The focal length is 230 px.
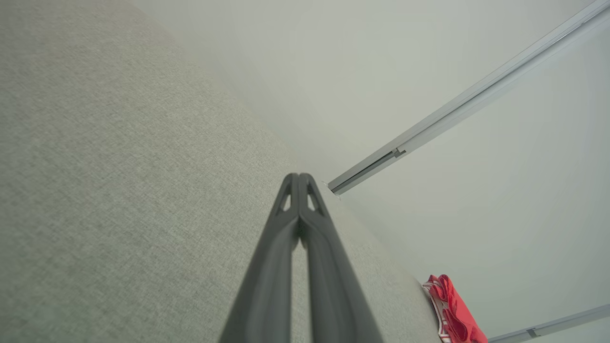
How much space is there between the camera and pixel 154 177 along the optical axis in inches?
7.86

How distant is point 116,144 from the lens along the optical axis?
0.629 ft

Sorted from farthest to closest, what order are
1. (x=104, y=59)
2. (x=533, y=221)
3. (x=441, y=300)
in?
(x=533, y=221) > (x=441, y=300) > (x=104, y=59)

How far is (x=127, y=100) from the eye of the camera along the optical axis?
228 mm

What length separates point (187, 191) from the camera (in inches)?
8.52

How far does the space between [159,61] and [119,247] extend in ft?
0.869

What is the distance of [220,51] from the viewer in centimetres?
67.6

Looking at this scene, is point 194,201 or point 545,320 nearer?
point 194,201

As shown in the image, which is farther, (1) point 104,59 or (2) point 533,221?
(2) point 533,221

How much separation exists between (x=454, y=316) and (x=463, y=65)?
0.603m

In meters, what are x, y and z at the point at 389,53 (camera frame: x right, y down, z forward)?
(0.223, -0.288, 0.613)

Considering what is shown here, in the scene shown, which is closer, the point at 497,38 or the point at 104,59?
the point at 104,59

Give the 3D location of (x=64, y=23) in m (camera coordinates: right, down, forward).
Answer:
(-0.253, -0.146, 0.229)

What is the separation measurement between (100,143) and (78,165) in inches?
1.05

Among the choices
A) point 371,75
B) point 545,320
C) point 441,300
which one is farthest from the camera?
point 545,320

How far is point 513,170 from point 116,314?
93.7cm

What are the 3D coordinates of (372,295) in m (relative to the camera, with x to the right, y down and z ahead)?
(0.101, 0.199, 0.342)

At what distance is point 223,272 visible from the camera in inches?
7.75

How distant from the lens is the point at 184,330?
154mm

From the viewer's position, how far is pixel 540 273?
0.833 m

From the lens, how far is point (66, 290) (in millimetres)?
122

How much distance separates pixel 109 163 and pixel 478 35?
771 millimetres

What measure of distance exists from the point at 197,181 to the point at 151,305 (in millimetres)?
114
